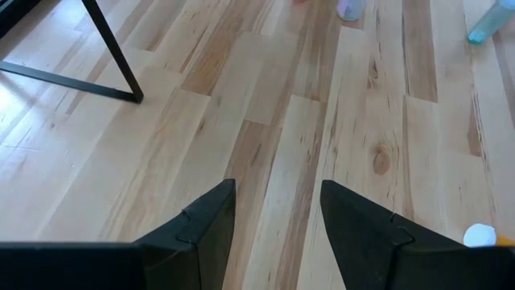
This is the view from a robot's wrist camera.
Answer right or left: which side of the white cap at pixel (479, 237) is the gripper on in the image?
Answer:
Left
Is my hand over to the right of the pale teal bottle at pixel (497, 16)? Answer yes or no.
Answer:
No
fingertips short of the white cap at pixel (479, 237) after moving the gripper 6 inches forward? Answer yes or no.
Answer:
No
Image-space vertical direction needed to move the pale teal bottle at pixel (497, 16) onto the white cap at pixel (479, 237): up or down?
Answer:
Down
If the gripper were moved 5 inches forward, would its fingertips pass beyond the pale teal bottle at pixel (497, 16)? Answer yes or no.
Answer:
No
